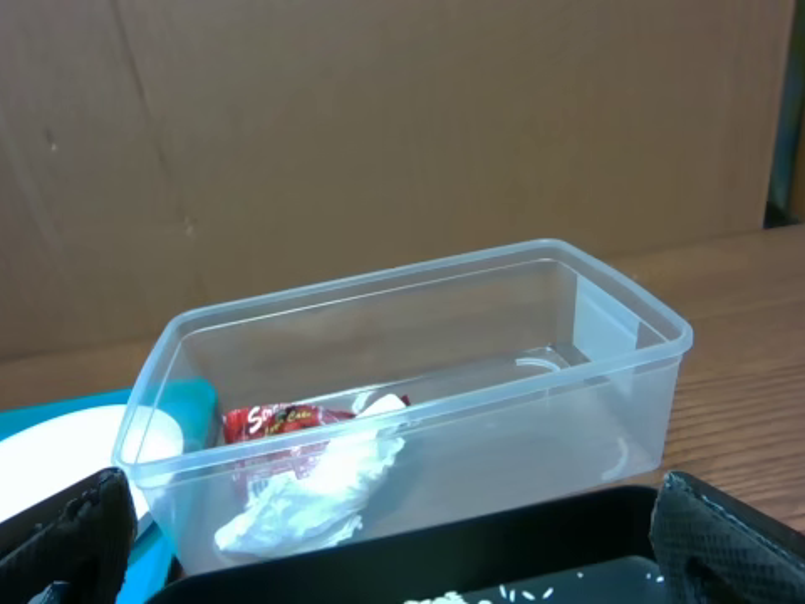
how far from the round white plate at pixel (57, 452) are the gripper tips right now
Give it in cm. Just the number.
42.5
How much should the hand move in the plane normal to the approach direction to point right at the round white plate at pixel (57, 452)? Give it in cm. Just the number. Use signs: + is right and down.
-26.2, 21.2
